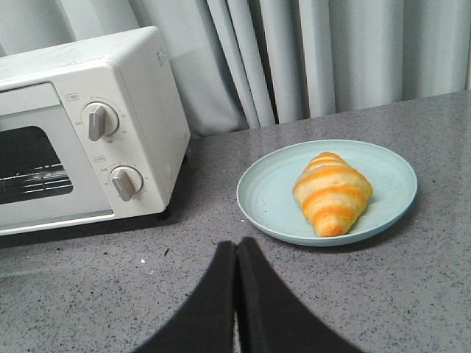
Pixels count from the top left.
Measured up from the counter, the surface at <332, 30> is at 12.9 centimetres.
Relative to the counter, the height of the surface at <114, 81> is 18.4 centimetres.
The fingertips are 17.6 centimetres off the counter.
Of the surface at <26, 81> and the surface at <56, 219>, the surface at <56, 219> is lower.
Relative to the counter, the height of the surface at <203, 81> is 9.1 centimetres.
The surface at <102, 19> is 22.4 centimetres above the counter.
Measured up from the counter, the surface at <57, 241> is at 0.0 centimetres.
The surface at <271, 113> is 1.7 centimetres above the counter.
